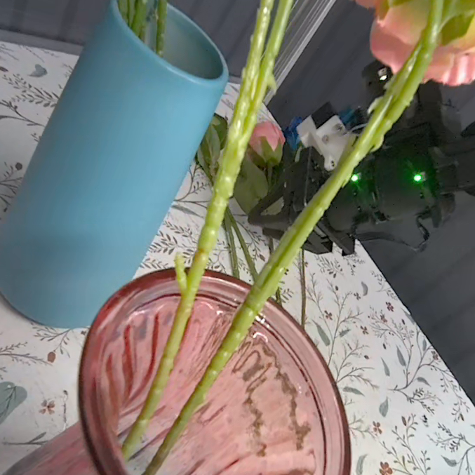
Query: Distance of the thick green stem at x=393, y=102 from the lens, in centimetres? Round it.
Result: I'd say 16 cm.
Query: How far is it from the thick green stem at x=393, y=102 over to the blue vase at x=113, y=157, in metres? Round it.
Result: Around 0.17 m.
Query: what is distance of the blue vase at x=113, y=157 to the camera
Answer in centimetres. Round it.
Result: Roughly 27 cm from the viewpoint.
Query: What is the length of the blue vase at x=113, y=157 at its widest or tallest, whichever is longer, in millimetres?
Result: I'd put the blue vase at x=113, y=157 at 221 mm.
